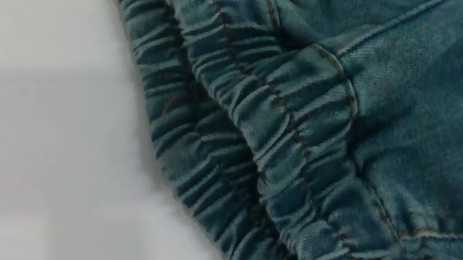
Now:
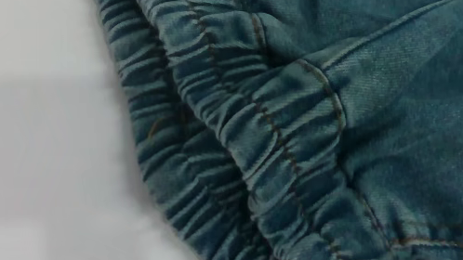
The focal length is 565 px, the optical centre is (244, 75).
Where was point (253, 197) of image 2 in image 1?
[262, 178]
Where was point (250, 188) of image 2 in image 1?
[260, 170]
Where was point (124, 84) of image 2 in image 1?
[139, 62]
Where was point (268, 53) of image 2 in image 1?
[282, 35]
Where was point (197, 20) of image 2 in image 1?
[212, 0]
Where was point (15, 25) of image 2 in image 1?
[32, 2]
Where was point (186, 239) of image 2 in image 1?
[195, 216]
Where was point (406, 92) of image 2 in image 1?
[419, 77]
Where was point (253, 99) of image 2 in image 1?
[267, 81]
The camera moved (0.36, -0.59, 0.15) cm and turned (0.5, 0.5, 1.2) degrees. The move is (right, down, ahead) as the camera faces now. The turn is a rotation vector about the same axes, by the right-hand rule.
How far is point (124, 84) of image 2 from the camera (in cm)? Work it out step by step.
Match in image 1: (139, 62)
Lens distortion: small
Corrected for the turn = (139, 62) rotated by (-0.5, -0.5, -1.2) degrees = (134, 69)
Parallax in y = 69 - 84 = -15 px
Pixels from centre = 69 - 75 = -6 px
Depth = (focal length * move down - pixels from centre * move ahead) / parallax = (565 * (-0.59) - (-6) * 0.15) / (-15) = (-333.35 - (-0.9)) / (-15) = -332.45 / (-15) = 22.2 cm
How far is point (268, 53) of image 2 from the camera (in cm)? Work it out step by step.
Match in image 1: (282, 35)
Lens distortion: small
Corrected for the turn = (282, 35) rotated by (-0.5, -0.5, -1.2) degrees = (276, 39)
Parallax in y = 39 - 53 = -14 px
Pixels from centre = 39 - 75 = -36 px
Depth = (focal length * move down - pixels from centre * move ahead) / parallax = (565 * (-0.59) - (-36) * 0.15) / (-14) = (-333.35 - (-5.4)) / (-14) = -327.95 / (-14) = 23.4 cm
